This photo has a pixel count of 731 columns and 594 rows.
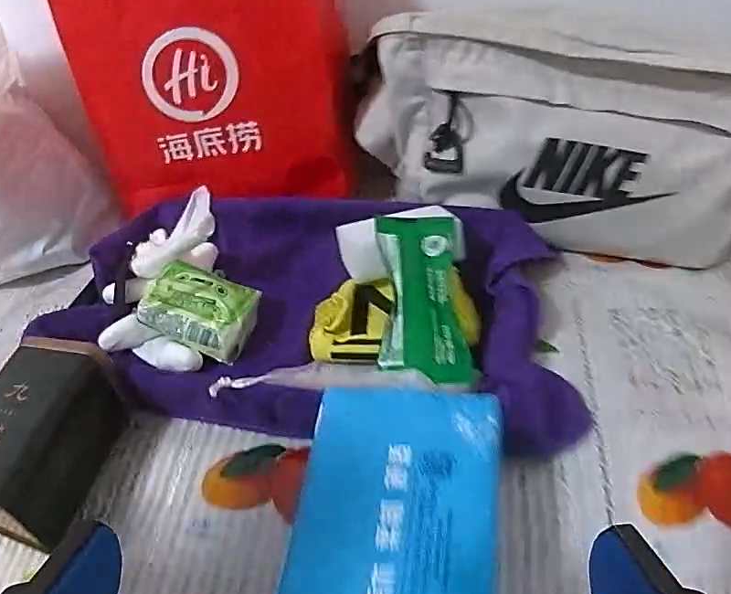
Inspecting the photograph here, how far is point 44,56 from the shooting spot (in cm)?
51.8

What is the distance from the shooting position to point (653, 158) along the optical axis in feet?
1.240

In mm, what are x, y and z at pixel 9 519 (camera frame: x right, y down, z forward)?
(-195, 115, 243)

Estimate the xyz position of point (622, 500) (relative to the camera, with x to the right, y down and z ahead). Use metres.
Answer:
(0.140, 0.106, 0.267)

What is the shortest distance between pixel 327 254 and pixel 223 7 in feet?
0.729

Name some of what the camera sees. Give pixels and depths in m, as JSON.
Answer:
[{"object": "purple cloth", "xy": [284, 296], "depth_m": 0.429}, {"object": "red paper bag", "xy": [208, 64], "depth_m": 0.423}, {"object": "fruit-print table cover", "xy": [710, 384], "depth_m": 0.321}, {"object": "dark green box", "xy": [35, 438], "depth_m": 0.266}, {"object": "blue tissue pack", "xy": [391, 549], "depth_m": 0.204}, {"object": "grey Nike bag", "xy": [574, 136], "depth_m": 0.386}]

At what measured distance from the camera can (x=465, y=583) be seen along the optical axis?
190mm

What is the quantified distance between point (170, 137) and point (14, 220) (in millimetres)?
167

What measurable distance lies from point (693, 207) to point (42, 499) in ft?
1.613

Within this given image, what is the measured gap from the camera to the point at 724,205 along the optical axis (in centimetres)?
38.4

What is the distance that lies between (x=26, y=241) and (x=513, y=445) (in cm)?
46.2

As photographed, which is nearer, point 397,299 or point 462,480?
point 462,480

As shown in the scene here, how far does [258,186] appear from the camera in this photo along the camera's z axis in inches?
19.42

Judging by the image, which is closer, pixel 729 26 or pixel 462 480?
pixel 462 480

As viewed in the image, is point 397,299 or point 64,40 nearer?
point 397,299

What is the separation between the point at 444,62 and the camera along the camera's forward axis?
0.400 metres

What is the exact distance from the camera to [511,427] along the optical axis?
285mm

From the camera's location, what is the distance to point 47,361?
0.310m
